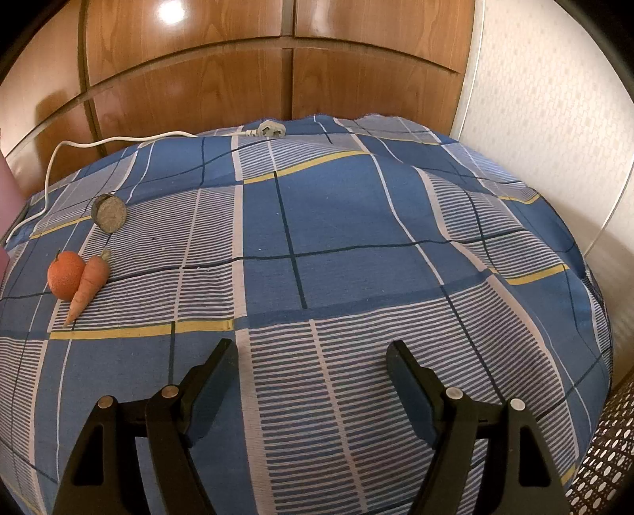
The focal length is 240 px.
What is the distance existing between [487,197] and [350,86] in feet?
1.031

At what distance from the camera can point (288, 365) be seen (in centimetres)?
11.4

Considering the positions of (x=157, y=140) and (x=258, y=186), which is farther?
(x=157, y=140)

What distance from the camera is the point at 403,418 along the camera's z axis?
0.316 ft

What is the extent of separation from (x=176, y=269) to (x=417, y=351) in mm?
162

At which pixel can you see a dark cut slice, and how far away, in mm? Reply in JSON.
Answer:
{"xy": [108, 212], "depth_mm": 164}

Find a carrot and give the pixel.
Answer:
(87, 287)

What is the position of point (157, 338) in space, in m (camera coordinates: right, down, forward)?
(-0.088, 0.035, 0.117)

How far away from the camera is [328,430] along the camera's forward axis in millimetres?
93

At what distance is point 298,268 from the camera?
0.513 feet

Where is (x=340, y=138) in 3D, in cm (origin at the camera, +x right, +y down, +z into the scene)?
(4.2, -20.1, 31.4)

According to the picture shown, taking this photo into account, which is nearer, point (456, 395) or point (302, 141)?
point (456, 395)

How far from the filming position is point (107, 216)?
0.164m

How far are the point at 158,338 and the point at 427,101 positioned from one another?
599 millimetres

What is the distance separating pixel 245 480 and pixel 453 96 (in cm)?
68.1

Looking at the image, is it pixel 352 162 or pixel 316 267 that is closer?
pixel 316 267

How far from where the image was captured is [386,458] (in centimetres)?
8.3

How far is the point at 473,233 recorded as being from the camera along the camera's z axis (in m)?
0.185

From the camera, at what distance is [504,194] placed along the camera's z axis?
0.885 ft

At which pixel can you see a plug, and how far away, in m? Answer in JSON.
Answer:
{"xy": [272, 129], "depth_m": 0.279}
